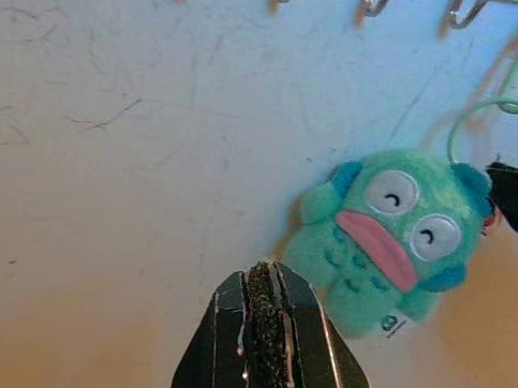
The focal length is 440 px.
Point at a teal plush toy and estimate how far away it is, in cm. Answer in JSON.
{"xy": [388, 238], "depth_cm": 19.9}
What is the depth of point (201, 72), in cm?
18.6
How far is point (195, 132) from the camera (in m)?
0.198
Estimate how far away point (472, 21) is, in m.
0.192
